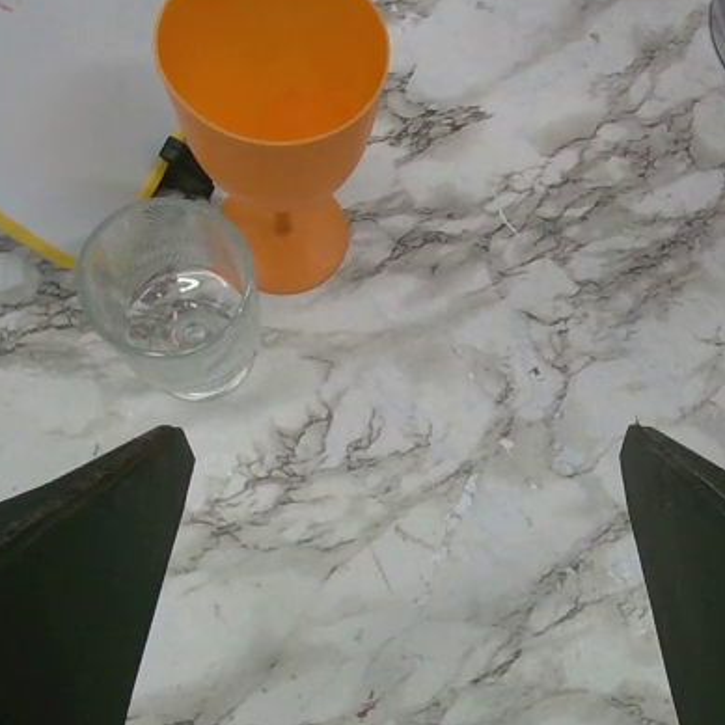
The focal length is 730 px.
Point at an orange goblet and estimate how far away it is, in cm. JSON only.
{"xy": [273, 51], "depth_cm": 31.1}
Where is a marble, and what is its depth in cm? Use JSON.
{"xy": [601, 246], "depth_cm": 45.8}
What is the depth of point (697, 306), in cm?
46.0
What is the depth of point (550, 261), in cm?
44.9
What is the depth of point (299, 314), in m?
0.411
